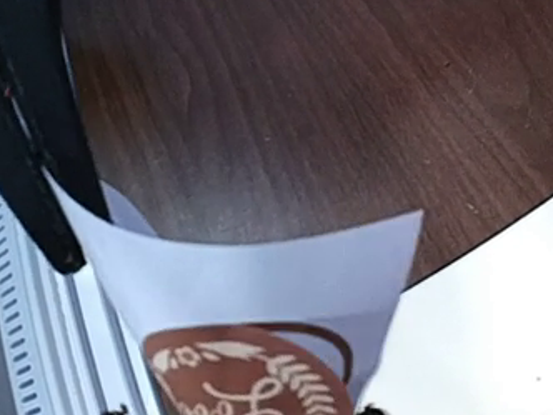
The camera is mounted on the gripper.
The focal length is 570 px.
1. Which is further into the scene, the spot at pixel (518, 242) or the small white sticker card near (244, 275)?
the spot at pixel (518, 242)
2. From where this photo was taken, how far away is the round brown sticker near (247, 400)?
~0.064 m
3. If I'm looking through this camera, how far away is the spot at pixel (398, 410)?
~0.273 m
